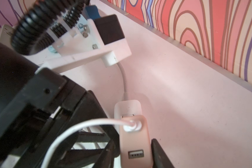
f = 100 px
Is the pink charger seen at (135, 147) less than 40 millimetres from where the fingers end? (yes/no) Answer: Yes.
